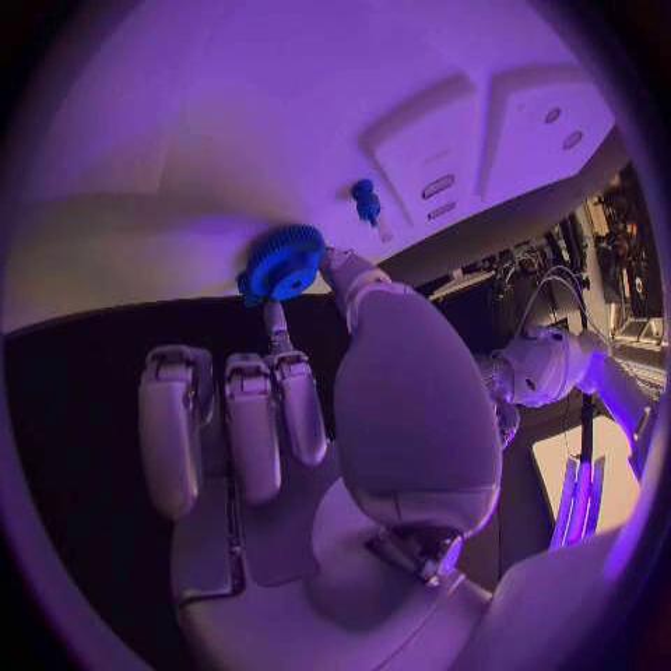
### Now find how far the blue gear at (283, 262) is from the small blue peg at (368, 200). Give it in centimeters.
6.3 cm.

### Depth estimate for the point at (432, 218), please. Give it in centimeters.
14.1 cm.

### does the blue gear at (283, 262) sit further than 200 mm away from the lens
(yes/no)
No.

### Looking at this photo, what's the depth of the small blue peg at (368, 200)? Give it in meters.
0.095 m.

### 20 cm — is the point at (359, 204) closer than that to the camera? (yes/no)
Yes.

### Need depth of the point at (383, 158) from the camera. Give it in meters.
0.071 m.

